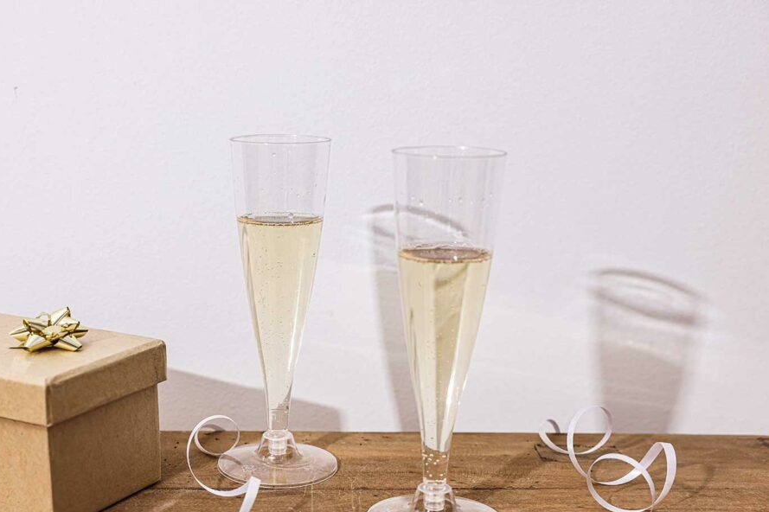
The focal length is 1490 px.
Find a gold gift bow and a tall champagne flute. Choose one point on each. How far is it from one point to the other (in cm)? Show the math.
Gold gift bow: pixel (50, 332), depth ≈ 77.0 cm
Tall champagne flute: pixel (442, 328), depth ≈ 71.4 cm
Gap across the image ≈ 19.5 cm
Depth gap = 77.0 - 71.4 = 5.6 cm
Straight-line distance = √(gap across the image² + depth gap²) = √(19.5² + 5.6²) = 20.3 cm
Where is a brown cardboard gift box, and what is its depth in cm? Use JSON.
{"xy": [4, 417], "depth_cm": 73.7}
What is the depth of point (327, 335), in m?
0.927
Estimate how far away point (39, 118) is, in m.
0.901
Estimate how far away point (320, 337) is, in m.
0.928
